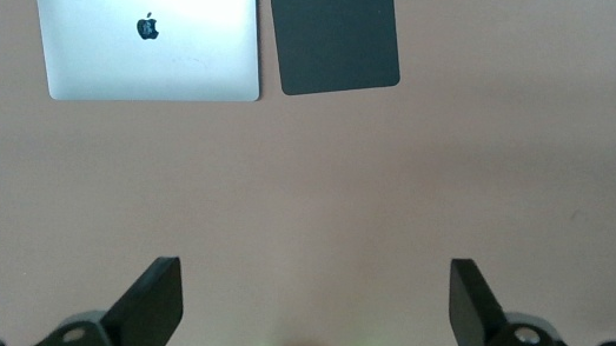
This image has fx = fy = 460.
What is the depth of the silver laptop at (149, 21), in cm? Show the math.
Physical span ≈ 30.4 cm
Edges: (40, 24), (256, 20)
Span in the image = √((256 − 40)² + (24 − 20)²) = 216 px
Distance from the camera = focal length × physical span ÷ span in the image = 460 × 30.4 ÷ 216 = 64.7 cm
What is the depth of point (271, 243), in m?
0.681
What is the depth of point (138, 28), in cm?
62.0
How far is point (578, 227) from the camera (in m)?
0.656
